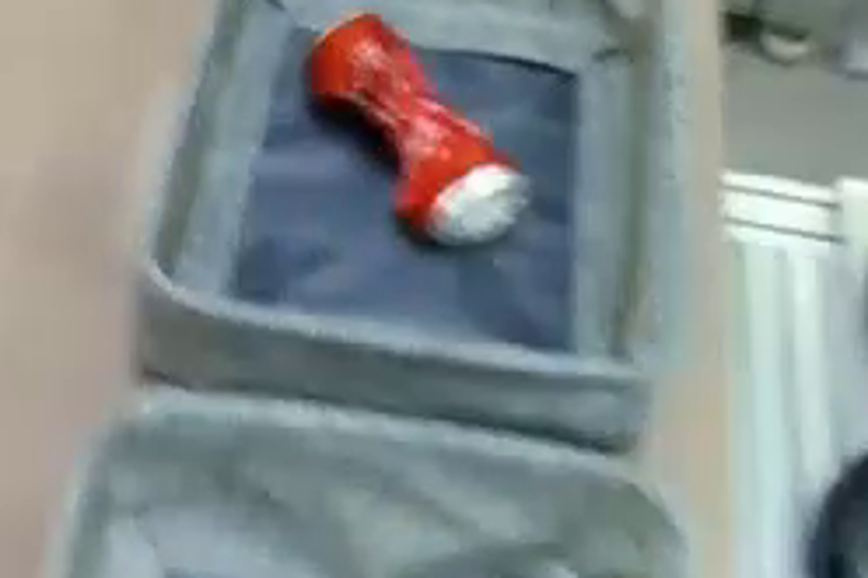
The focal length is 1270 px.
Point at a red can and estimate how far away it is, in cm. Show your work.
Location: (467, 194)
Edges: (323, 40), (497, 236)
Apparent size = √((497 - 323)² + (236 - 40)²) = 262 px
Actual size ≈ 12.8 cm
Depth = focal length · actual size / apparent size = 1270 · 12.8 / 262 = 62.0 cm
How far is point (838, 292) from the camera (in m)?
0.82
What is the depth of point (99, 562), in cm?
45.5
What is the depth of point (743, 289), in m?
0.82
